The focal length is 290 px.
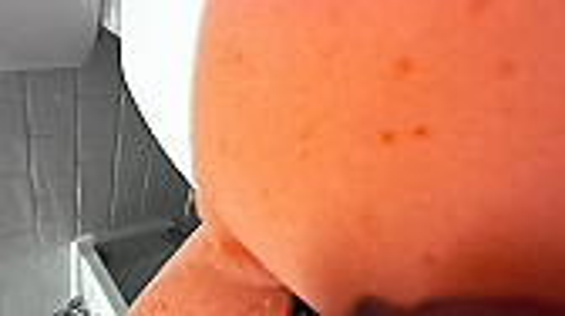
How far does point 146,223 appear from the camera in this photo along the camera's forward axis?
897mm

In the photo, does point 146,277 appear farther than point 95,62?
Yes

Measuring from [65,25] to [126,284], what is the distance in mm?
769

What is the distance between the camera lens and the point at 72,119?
1.927 feet

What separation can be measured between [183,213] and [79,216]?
31.8cm

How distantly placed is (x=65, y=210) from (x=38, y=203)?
6.3 cm

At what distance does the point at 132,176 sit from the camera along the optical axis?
768 mm

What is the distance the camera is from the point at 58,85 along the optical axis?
54.0 cm

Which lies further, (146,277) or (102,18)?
(146,277)

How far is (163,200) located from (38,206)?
308mm

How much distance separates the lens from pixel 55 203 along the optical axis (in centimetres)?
66.7

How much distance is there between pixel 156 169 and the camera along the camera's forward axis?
0.807 meters

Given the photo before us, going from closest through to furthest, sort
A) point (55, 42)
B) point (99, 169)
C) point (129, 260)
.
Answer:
point (55, 42) → point (99, 169) → point (129, 260)

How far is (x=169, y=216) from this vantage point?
37.78 inches

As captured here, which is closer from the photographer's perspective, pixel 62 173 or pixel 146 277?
pixel 62 173

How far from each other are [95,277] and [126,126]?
1.304 ft

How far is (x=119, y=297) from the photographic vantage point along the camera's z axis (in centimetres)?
73.7

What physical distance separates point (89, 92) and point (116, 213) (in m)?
0.363

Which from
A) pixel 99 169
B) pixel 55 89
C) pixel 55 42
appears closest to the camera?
pixel 55 42

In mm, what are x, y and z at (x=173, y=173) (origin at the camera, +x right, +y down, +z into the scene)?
(-296, 36, 858)

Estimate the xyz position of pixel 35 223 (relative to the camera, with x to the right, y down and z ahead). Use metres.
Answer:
(-0.544, 0.143, 0.662)

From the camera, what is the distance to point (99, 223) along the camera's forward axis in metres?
0.783

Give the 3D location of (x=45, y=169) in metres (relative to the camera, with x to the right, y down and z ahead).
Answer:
(-0.478, 0.019, 0.608)
